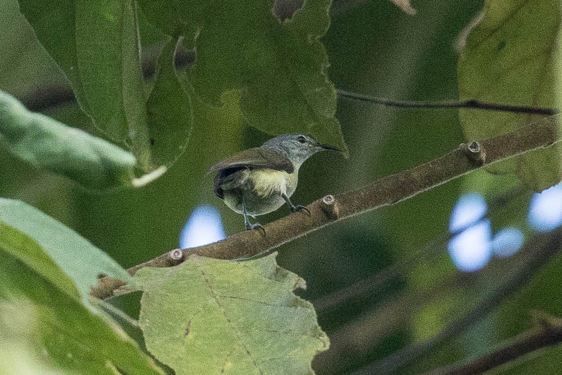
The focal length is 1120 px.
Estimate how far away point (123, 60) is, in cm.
61.4
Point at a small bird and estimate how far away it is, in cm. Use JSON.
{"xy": [265, 175], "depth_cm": 77.7}
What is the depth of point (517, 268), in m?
0.872
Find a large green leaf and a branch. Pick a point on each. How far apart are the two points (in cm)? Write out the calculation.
Large green leaf: pixel (168, 110), depth: about 66.9 cm
Branch: pixel (449, 105), depth: about 80.4 cm
Offset across the image: about 18.9 cm
Depth offset = 80.4 - 66.9 = 13.5 cm
Straight-line distance = sqrt(offset across the image^2 + depth offset^2) = sqrt(18.9^2 + 13.5^2) = 23.2 cm
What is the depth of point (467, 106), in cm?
74.9
